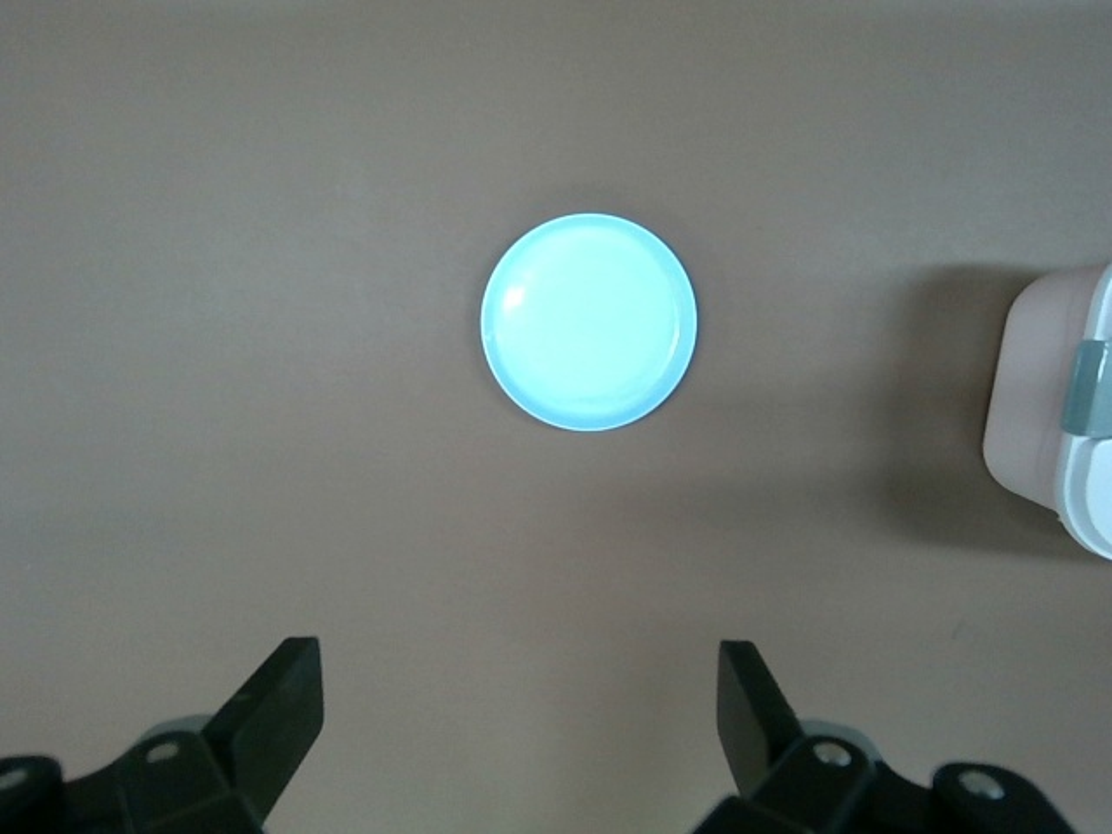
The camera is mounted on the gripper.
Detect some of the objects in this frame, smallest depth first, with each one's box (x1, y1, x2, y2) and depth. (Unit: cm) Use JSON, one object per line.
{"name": "white plastic container", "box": [983, 266, 1112, 559], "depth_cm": 50.1}
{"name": "light blue round lid", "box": [481, 214, 697, 431], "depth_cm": 59.1}

